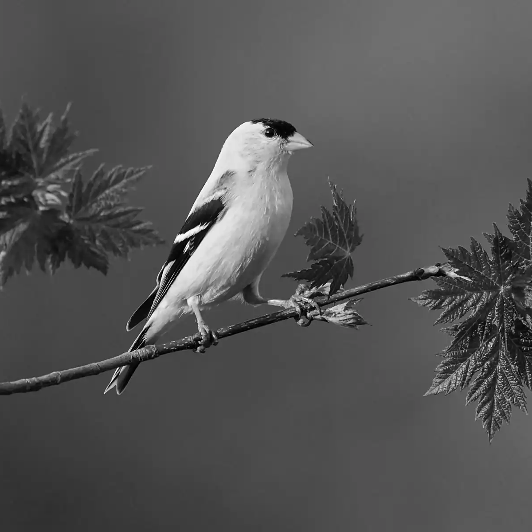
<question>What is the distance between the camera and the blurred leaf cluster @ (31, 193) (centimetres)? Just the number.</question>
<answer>36.1</answer>
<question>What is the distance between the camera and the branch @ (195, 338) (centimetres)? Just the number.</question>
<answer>39.4</answer>
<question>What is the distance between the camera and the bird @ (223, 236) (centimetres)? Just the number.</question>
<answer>46.2</answer>
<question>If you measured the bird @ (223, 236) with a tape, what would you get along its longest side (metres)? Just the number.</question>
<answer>0.140</answer>
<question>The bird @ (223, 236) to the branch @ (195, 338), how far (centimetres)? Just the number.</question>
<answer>7.9</answer>
